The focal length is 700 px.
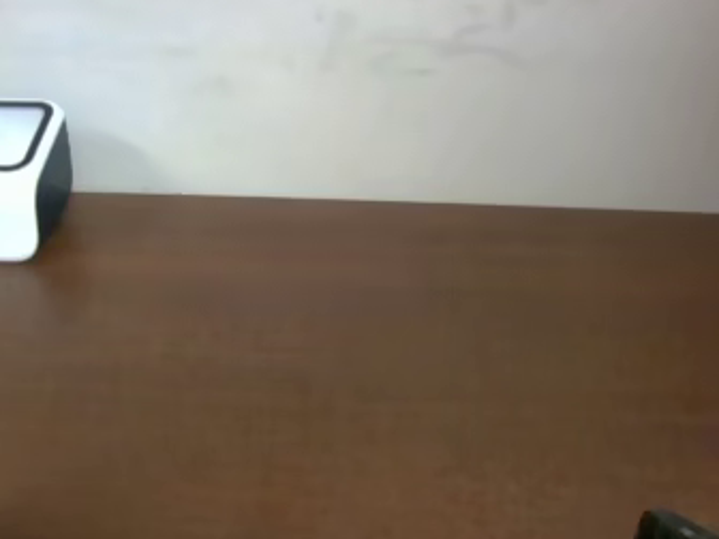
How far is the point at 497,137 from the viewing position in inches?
24.63

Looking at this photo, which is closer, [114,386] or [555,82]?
[114,386]

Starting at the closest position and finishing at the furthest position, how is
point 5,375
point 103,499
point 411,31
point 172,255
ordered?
point 103,499 → point 5,375 → point 172,255 → point 411,31

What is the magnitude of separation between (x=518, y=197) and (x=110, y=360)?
40.4cm

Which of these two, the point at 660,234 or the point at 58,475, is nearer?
the point at 58,475

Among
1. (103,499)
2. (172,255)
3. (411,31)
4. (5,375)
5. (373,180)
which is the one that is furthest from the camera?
(373,180)

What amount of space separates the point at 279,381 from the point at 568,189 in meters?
0.371

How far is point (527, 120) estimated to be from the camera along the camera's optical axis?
2.034ft

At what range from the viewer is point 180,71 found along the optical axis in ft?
1.913

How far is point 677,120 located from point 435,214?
219 millimetres

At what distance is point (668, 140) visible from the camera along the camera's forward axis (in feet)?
2.079

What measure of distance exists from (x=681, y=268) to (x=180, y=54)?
436mm

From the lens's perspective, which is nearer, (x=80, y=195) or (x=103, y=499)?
(x=103, y=499)

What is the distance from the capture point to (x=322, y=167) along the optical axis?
0.629 m

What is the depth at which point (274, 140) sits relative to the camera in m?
0.615

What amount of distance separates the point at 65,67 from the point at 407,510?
469 mm

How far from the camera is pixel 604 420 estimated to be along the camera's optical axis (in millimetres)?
390

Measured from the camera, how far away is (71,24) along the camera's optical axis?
560 mm

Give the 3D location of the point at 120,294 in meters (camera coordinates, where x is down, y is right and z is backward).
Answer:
(0.017, -0.166, -0.467)

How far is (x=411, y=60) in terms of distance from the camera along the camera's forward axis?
591 mm

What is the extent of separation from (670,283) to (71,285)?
17.13 inches

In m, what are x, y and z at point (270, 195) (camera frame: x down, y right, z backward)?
(-0.068, -0.083, -0.639)

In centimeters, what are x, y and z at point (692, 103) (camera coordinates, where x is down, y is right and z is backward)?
(-14.0, 27.8, -62.0)
